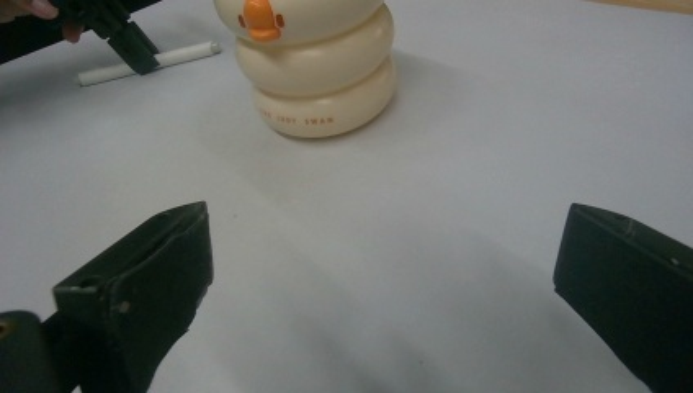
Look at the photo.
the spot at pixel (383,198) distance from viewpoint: 19.8 cm
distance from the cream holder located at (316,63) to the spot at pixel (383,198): 8.3 cm
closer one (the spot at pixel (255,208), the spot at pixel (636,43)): The spot at pixel (255,208)
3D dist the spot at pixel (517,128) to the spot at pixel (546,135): 1.7 cm
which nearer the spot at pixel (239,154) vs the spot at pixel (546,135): The spot at pixel (546,135)
